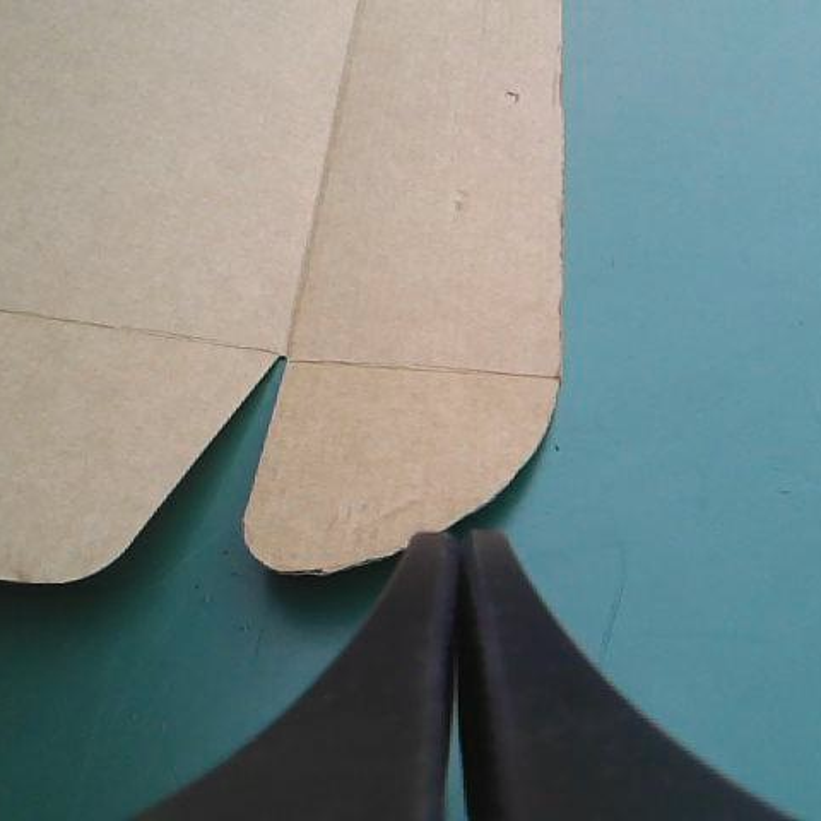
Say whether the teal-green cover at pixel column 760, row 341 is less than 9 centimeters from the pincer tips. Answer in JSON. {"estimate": false}
